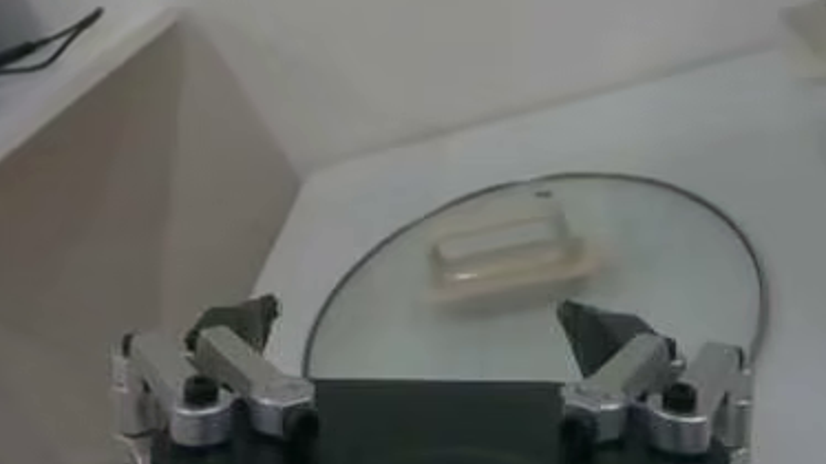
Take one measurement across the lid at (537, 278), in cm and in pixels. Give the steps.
Physical size ≈ 27.8 cm
Edges: (345, 278), (763, 278)
Size in pixels = 763 - 345 = 418 px
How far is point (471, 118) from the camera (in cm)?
69.9
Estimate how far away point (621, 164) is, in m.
0.549
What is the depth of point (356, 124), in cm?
72.2
